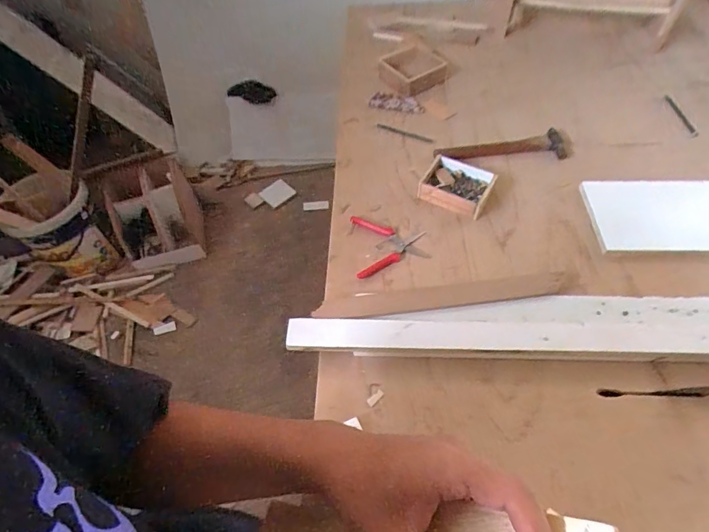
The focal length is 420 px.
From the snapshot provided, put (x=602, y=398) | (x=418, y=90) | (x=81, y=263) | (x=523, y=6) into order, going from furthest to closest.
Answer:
(x=81, y=263) → (x=523, y=6) → (x=418, y=90) → (x=602, y=398)

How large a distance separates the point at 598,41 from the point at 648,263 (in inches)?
30.14

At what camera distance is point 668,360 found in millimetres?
677

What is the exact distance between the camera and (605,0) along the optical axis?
3.945ft

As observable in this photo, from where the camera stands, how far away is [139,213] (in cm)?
175.2

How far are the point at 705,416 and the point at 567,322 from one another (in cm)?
23.1

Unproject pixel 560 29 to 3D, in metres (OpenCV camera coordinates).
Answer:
(0.602, -0.689, 1.208)

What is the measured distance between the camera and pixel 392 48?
1.08m

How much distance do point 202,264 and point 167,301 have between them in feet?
0.69

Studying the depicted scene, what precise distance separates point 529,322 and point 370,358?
282mm

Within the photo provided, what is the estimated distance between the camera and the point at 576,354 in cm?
69.2

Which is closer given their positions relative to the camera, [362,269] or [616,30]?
[362,269]

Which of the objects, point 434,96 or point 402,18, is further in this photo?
point 402,18

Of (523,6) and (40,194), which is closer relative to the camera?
(523,6)

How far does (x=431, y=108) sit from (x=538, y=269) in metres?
0.51

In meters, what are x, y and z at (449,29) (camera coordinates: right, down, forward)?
(0.268, -0.665, 1.167)

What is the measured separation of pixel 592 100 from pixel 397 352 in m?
0.91

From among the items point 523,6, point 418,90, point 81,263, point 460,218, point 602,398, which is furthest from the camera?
point 81,263

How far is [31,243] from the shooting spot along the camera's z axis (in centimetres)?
161.4

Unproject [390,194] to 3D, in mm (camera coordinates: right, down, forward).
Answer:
(82, -162, 935)

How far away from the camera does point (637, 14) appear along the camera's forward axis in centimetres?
118.7

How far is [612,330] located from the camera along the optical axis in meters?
0.71

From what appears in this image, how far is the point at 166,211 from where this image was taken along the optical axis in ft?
5.75
